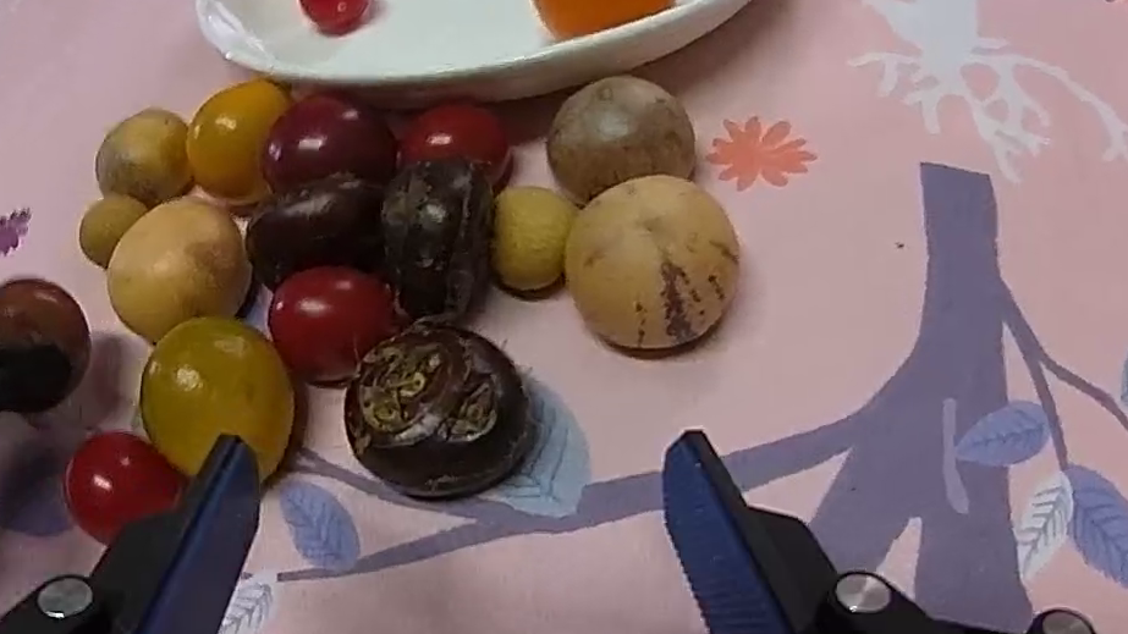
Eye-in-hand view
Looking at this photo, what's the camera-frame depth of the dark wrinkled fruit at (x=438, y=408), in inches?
It's roughly 6.2 in from the lens.
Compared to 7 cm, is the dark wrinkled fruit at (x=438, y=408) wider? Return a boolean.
false
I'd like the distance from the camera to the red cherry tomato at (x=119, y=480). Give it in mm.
About 160 mm from the camera.
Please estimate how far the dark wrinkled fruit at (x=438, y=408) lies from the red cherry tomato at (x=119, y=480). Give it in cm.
Just about 8.0 cm.
